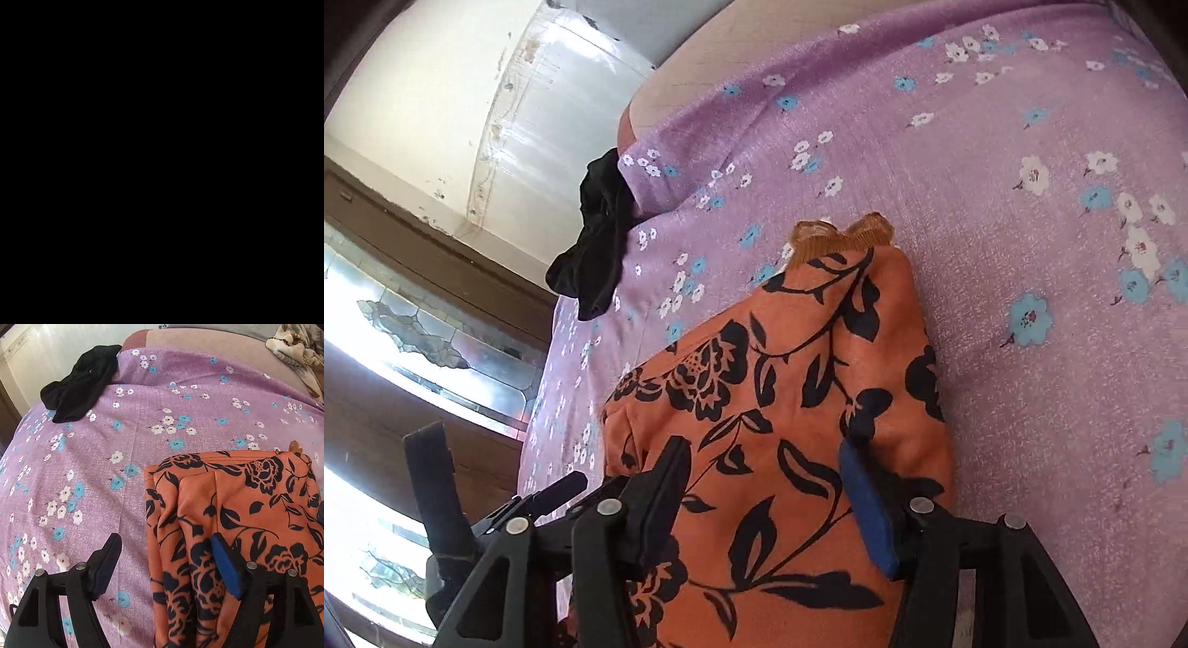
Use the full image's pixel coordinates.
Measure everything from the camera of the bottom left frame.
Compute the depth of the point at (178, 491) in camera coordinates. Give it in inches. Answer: 5.5 in
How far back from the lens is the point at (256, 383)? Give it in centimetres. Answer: 31.0 cm
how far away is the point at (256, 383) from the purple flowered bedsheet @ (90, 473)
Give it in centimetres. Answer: 49.3 cm
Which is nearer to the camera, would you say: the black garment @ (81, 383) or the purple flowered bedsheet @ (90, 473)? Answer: the purple flowered bedsheet
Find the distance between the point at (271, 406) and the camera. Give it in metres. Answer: 0.297 m
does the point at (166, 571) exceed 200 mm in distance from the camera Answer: nope
